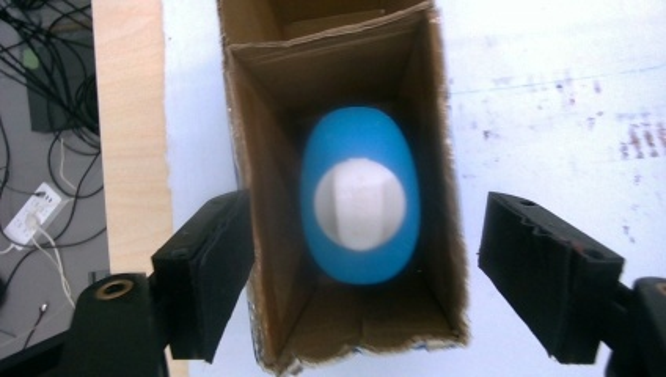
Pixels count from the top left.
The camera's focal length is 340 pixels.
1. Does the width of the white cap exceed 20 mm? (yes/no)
yes
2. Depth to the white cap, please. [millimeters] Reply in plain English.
Relative to the camera, the white cap sits at a depth of 115 mm.
